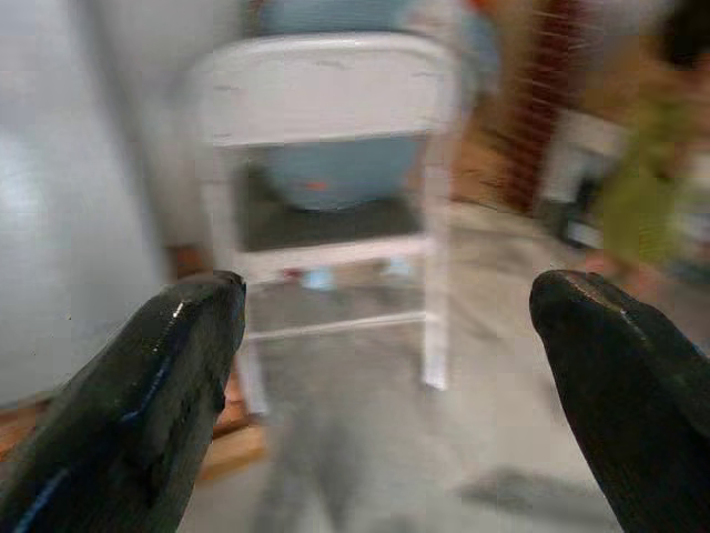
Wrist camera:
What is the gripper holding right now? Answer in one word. Nothing
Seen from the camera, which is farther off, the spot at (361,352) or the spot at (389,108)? the spot at (361,352)
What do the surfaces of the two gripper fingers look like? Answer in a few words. Black, shiny and wrinkled
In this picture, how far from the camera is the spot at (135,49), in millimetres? roughly 840 mm
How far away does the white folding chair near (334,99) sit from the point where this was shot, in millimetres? roughly 672 mm
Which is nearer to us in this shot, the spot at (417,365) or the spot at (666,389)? the spot at (666,389)
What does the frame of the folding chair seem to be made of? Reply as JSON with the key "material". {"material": "metal"}
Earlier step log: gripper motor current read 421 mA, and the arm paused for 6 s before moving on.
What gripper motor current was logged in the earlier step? The gripper motor current was logged as 421 mA.
